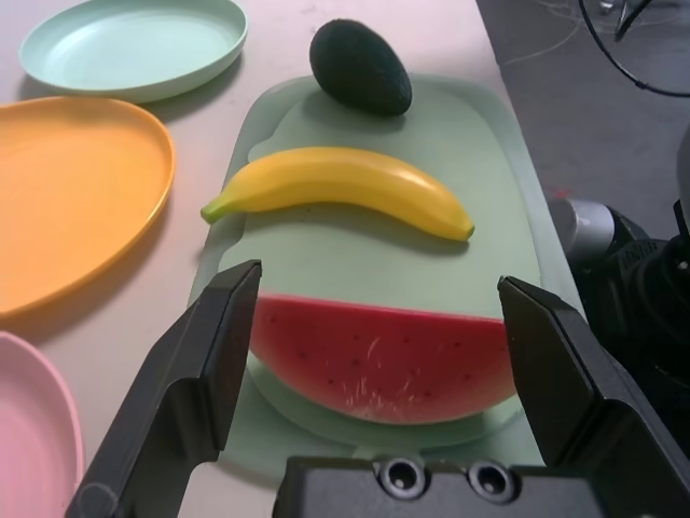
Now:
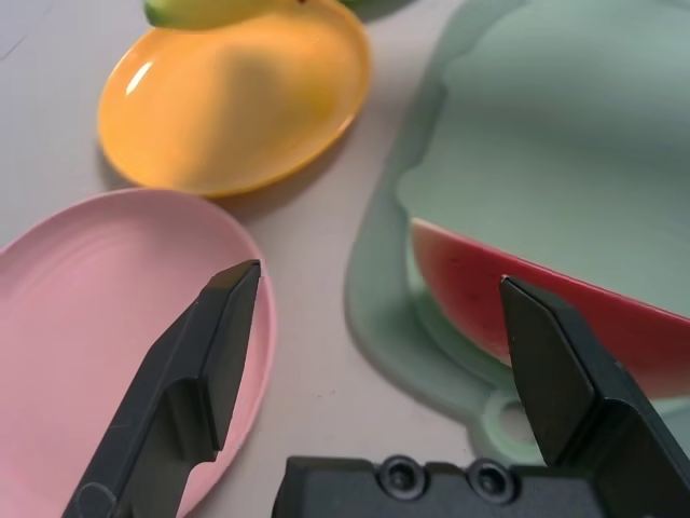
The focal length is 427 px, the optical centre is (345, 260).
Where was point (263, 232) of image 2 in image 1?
[72, 346]
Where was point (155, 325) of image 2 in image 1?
out of view
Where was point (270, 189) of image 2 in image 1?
[76, 297]
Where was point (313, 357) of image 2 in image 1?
hidden
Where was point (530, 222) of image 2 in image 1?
[356, 276]
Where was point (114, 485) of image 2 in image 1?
on the gripper
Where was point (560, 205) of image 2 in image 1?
[378, 255]
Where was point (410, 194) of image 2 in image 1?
hidden
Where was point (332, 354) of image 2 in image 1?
hidden
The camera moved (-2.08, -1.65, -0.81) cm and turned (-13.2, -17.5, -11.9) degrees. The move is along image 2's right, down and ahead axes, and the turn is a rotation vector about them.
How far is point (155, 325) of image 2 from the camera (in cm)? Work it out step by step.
In image 1: out of view, so can't triangulate
Depth by eye ≈ 25.4 cm
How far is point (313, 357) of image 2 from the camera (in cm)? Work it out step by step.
In image 1: hidden, so can't triangulate
Depth by eye ≈ 23.3 cm
